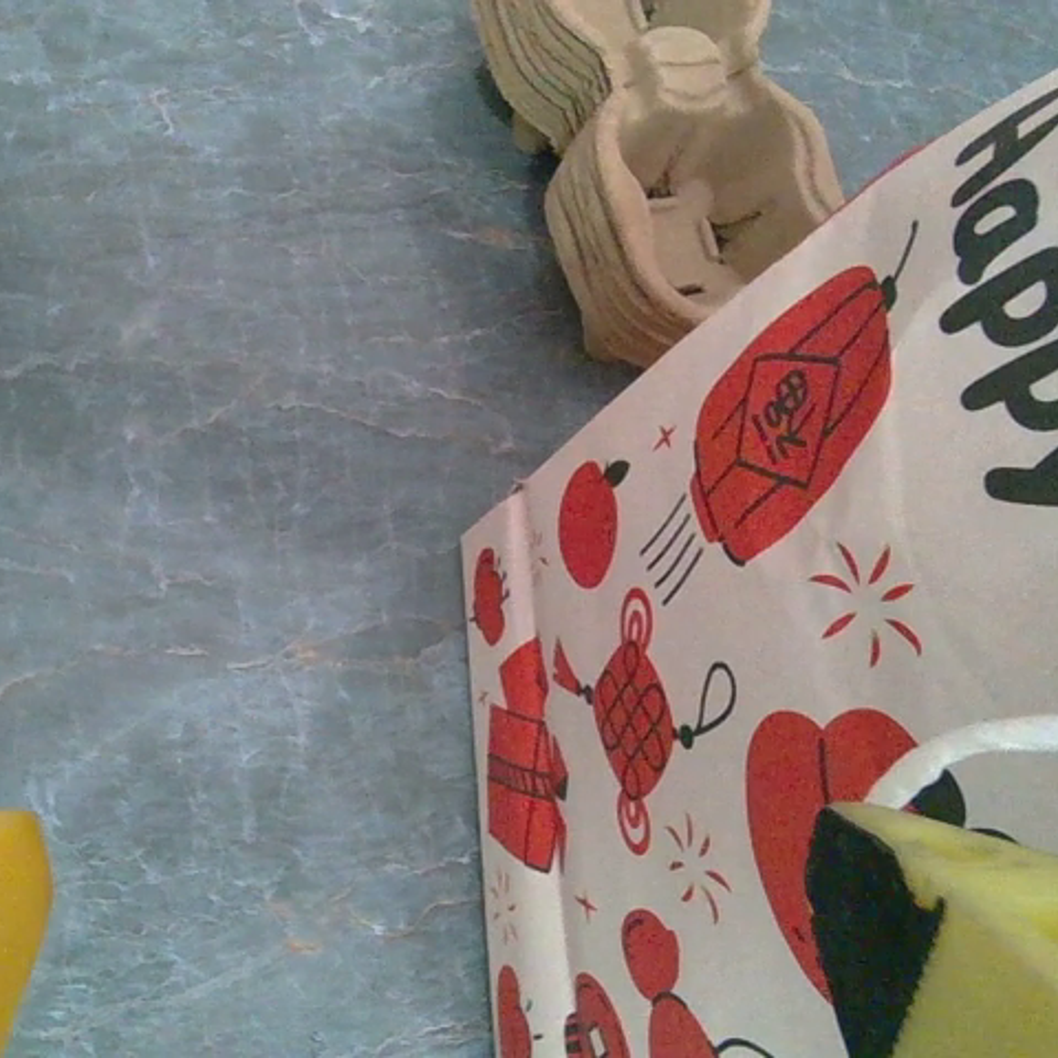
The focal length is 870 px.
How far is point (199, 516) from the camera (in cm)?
33.0
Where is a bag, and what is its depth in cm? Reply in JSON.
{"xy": [827, 552], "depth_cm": 15.8}
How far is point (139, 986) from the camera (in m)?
0.29
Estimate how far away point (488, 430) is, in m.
0.37
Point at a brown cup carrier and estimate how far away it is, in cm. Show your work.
Pixel: (695, 177)
Opposite edges: (550, 187), (804, 104)
Span in the image = sqrt((804 - 550)^2 + (187 - 104)^2) = 267 px
Actual span: about 10.6 cm
Distance = focal length * actual span / span in the image = 870 * 10.6 / 267 = 34.5 cm
